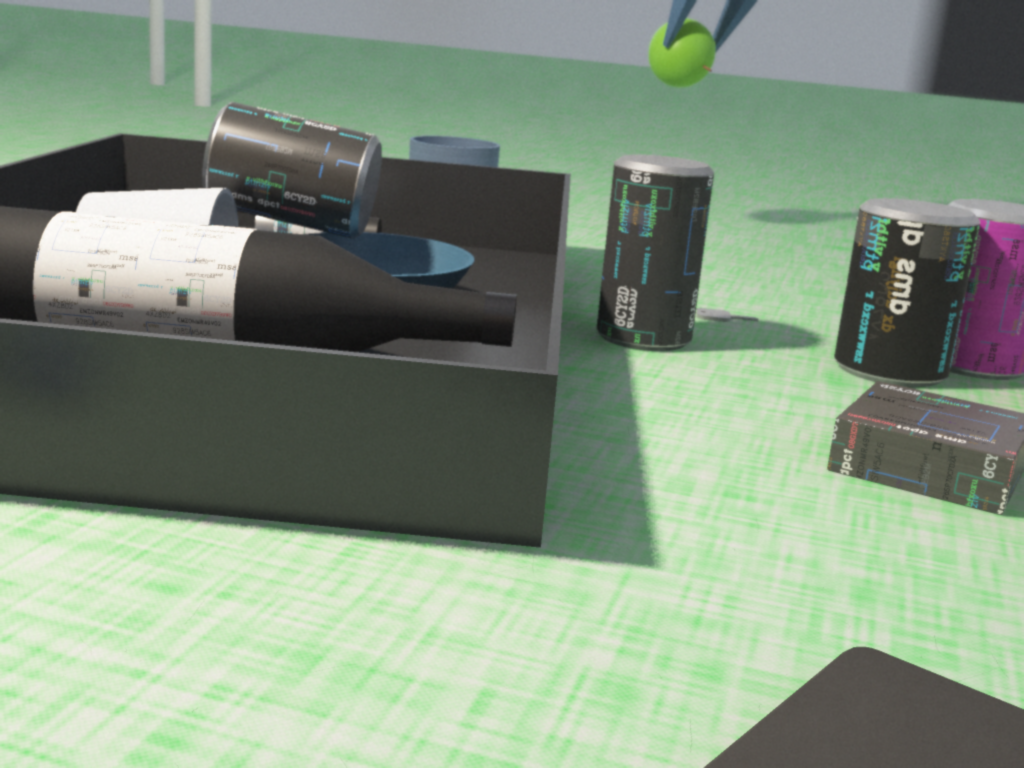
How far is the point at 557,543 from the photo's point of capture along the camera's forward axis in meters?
0.50

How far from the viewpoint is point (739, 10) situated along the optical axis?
1.15m

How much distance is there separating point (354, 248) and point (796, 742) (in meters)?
0.61

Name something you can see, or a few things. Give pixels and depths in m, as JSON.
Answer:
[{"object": "box", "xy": [931, 446], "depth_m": 0.576}, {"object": "bottle", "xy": [225, 285], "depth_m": 0.645}]

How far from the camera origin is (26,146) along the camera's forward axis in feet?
4.71

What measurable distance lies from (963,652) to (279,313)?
383mm

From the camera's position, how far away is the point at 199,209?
77.0 centimetres

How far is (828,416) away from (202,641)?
414 mm

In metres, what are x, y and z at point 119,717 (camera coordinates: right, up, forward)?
(-0.118, -0.100, 0.357)

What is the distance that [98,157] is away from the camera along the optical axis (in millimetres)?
998

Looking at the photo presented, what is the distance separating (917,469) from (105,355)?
38.0 centimetres

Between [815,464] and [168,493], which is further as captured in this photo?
[815,464]

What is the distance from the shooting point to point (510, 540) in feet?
1.62

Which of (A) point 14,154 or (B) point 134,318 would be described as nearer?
(B) point 134,318

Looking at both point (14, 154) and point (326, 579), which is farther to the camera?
point (14, 154)

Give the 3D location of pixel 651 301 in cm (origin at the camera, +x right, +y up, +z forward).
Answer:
(9.1, 5.4, 78.0)

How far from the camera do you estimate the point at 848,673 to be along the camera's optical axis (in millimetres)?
393

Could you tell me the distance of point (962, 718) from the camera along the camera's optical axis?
373 mm
